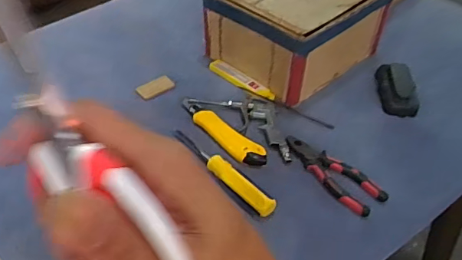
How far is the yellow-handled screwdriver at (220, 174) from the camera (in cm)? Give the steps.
Edge pixels: (174, 132), (273, 214)
True span across the line of sight: about 17.8 cm
Apparent span = sqrt((273 - 174)^2 + (214 - 132)^2) = 129 px
Focal length: about 450 px
Distance = focal length * true span / apparent span = 450 * 17.8 / 129 = 62.1 cm
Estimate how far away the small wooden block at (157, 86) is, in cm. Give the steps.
Edge pixels: (138, 96), (172, 80)
True span across the line of sight: about 6.4 cm
Apparent span = sqrt((172 - 138)^2 + (96 - 80)^2) = 38 px
Distance = focal length * true span / apparent span = 450 * 6.4 / 38 = 75.8 cm
